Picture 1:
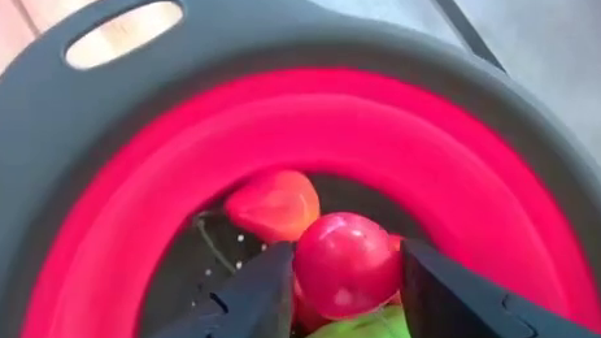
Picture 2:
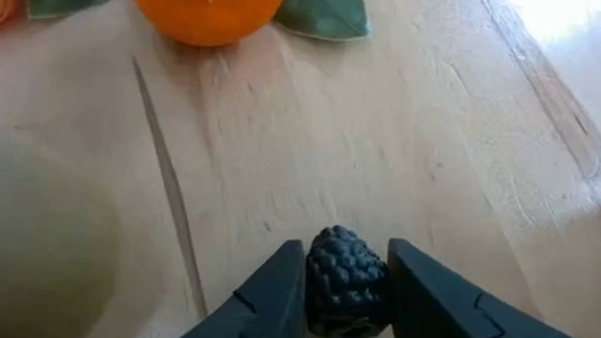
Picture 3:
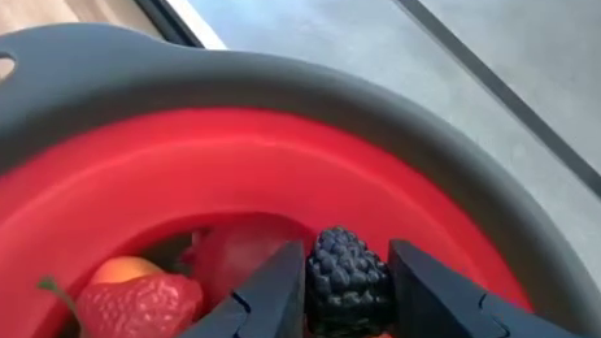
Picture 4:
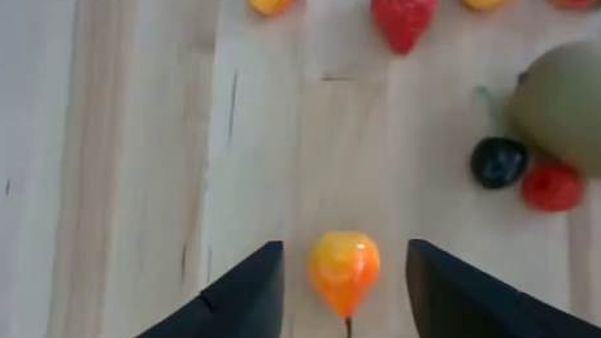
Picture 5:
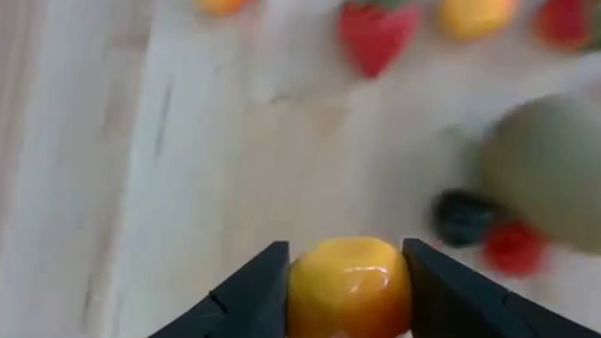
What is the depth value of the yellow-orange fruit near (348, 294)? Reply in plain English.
The distance between the lens and the yellow-orange fruit near (348, 294) is 0.087 m.
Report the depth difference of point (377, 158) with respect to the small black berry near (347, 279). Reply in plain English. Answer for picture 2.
Taking the small black berry near (347, 279) as the reference, point (377, 158) is farther away by 0.030 m.
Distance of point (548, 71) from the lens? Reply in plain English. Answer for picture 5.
The distance from the camera to point (548, 71) comes out to 0.197 m.
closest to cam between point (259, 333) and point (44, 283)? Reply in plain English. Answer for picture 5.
Comparing how far point (259, 333) and point (44, 283) are from the camera, the nearer is point (259, 333).
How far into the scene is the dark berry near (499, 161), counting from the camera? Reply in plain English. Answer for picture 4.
The range from the camera to the dark berry near (499, 161) is 0.187 m.
